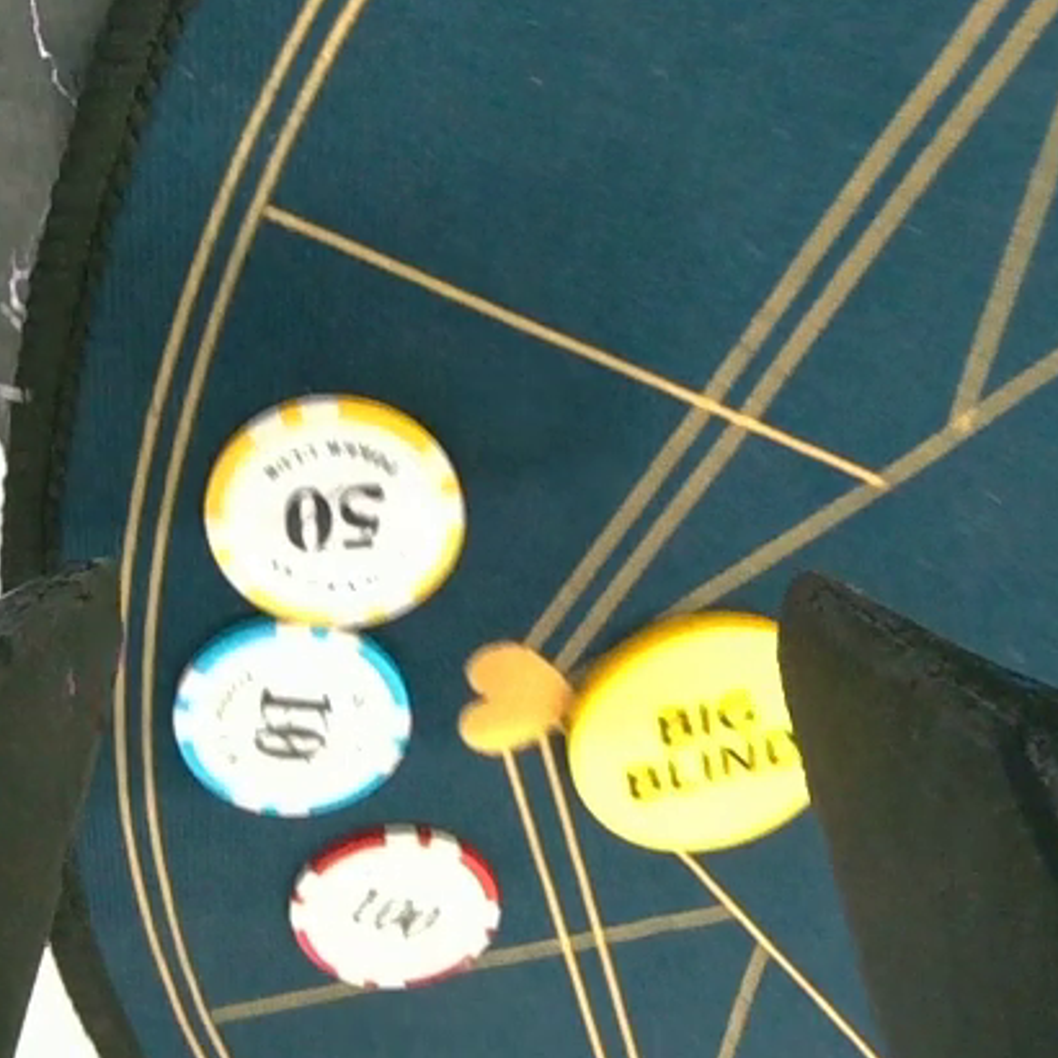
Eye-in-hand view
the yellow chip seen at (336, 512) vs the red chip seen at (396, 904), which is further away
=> the red chip
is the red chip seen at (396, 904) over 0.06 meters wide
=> no
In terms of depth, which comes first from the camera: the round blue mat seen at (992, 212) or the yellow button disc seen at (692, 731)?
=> the round blue mat
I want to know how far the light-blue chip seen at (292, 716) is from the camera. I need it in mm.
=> 188 millimeters
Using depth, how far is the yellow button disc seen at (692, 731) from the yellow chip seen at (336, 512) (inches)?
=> 3.0 inches
